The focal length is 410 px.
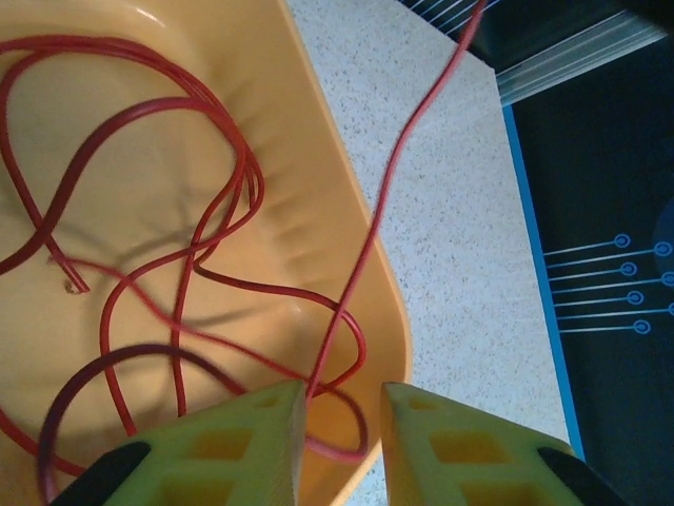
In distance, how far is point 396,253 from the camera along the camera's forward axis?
0.320 meters

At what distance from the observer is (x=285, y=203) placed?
0.219 metres

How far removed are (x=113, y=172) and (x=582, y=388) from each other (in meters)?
0.617

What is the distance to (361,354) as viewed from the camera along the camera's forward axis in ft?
0.682

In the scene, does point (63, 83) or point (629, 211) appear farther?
point (629, 211)

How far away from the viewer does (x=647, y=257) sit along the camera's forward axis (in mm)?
504

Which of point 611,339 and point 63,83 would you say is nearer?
point 63,83

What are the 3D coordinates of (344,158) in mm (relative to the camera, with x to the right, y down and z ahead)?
(4, -44, 191)

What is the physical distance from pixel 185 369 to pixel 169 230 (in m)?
0.064

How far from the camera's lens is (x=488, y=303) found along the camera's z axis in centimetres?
41.6

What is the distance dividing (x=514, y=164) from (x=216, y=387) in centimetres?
53.2

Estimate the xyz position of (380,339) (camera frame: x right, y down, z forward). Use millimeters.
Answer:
(22, 44, 206)

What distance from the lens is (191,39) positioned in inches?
8.10

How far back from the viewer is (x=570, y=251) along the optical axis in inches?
22.24

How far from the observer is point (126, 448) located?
63mm

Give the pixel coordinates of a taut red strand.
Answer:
(371, 237)

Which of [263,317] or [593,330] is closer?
[263,317]
